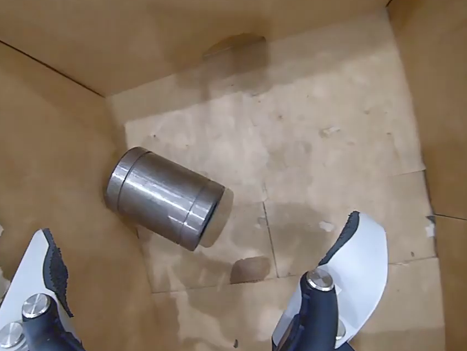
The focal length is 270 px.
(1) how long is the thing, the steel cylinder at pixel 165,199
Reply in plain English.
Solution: Maybe 3.7 inches.
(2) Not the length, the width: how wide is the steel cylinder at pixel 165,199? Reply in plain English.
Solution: Roughly 1.9 inches.
